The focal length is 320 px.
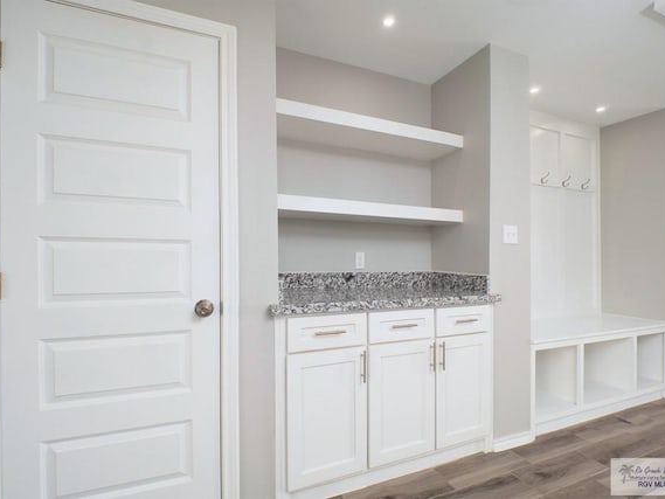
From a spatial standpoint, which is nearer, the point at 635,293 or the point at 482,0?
the point at 482,0

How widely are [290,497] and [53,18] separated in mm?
2274

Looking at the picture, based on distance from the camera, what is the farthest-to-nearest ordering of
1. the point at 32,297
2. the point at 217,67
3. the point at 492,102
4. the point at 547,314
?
the point at 547,314 > the point at 492,102 > the point at 217,67 > the point at 32,297

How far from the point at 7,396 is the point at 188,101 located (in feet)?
4.38

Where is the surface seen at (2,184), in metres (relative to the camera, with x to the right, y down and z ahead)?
(-1.20, -0.24, 1.14)

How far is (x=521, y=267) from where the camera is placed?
221cm

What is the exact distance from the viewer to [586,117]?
10.6 feet

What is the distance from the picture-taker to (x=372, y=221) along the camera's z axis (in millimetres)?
2380

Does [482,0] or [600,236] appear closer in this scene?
[482,0]

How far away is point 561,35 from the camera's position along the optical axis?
6.74ft

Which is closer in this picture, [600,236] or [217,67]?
[217,67]

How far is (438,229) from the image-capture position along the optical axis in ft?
8.44

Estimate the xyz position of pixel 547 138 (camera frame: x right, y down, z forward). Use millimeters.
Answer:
(2052, -1063, 3161)

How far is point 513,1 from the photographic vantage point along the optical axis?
5.82ft

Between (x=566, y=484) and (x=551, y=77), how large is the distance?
107 inches

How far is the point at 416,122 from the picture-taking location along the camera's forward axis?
257 centimetres

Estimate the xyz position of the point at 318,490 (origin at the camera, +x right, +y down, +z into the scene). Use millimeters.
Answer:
(-73, 1211, 1631)

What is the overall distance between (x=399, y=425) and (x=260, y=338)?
0.92m

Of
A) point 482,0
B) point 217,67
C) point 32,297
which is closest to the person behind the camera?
point 32,297

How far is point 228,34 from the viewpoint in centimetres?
145

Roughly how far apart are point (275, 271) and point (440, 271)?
1475 mm

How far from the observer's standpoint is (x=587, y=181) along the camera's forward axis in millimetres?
3422

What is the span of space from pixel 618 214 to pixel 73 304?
446 centimetres
